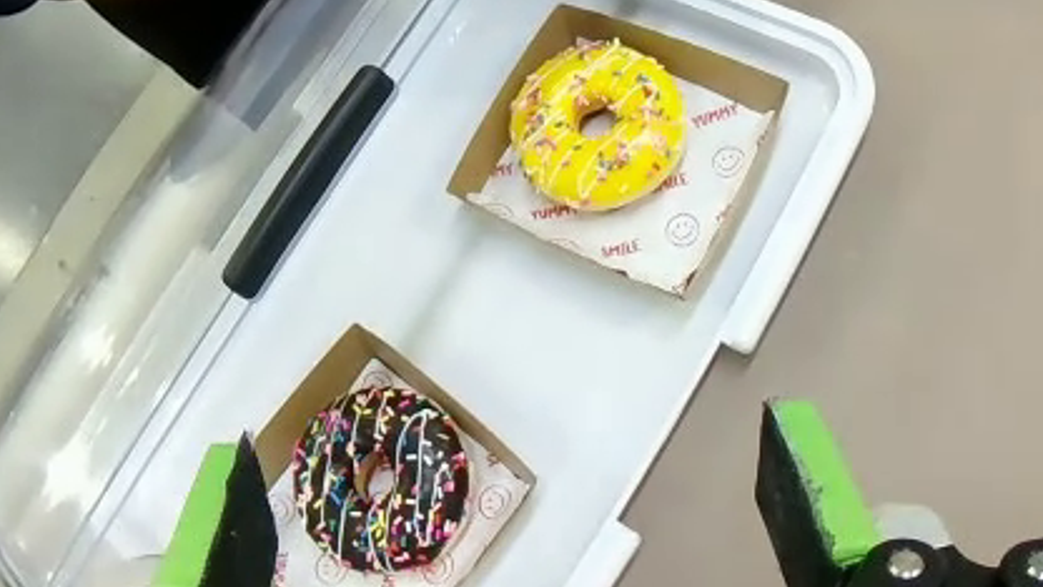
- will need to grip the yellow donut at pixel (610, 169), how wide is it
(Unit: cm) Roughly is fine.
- 9 cm
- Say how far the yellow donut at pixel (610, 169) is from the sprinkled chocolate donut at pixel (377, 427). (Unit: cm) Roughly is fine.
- 17 cm
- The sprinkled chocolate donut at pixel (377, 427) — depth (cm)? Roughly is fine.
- 42 cm
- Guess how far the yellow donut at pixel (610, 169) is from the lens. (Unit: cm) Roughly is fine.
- 45 cm
